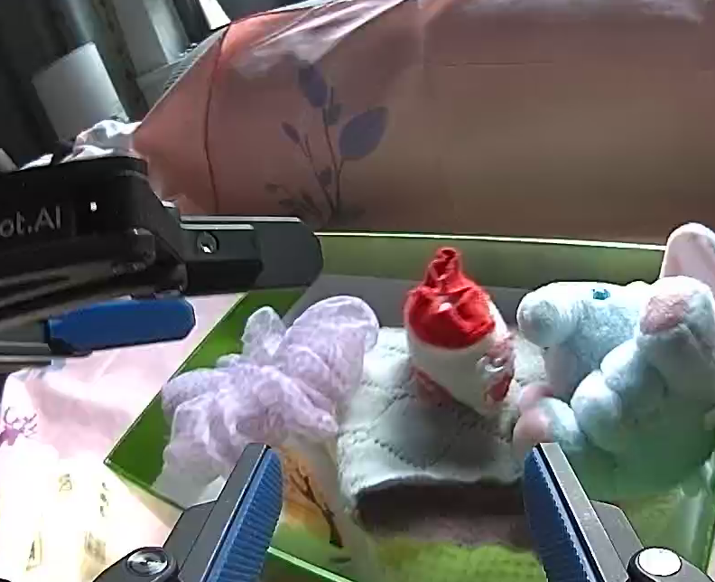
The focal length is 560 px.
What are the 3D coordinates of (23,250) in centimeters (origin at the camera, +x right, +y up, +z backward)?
(-6.2, 0.8, -8.9)

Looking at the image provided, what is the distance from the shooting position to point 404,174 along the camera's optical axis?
505 mm

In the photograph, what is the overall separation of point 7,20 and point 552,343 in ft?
5.059

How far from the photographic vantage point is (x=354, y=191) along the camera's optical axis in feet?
1.786

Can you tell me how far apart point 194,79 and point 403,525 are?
54.1cm

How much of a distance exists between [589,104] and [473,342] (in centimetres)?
28.5

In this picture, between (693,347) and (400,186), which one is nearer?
(693,347)

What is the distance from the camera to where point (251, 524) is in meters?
0.098

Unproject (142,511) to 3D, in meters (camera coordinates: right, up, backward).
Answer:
(-0.139, -0.138, -0.316)

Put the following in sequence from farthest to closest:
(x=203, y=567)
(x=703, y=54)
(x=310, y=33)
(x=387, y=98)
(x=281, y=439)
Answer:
(x=310, y=33), (x=387, y=98), (x=703, y=54), (x=281, y=439), (x=203, y=567)

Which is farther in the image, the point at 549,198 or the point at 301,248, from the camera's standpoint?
the point at 549,198

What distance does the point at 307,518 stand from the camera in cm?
23.2

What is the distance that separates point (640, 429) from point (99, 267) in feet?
0.564

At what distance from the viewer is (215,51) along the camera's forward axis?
1.866 feet

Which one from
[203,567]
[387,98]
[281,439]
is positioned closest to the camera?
[203,567]

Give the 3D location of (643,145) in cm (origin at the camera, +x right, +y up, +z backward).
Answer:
(22.2, 11.7, -38.7)

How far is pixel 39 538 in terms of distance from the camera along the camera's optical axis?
0.246m

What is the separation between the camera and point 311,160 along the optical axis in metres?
0.551

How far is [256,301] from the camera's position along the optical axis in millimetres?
345

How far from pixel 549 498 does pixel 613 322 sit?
5.15 inches

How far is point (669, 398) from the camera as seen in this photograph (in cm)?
16.5

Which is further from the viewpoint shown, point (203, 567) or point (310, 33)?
point (310, 33)

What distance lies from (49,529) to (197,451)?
13.2 cm
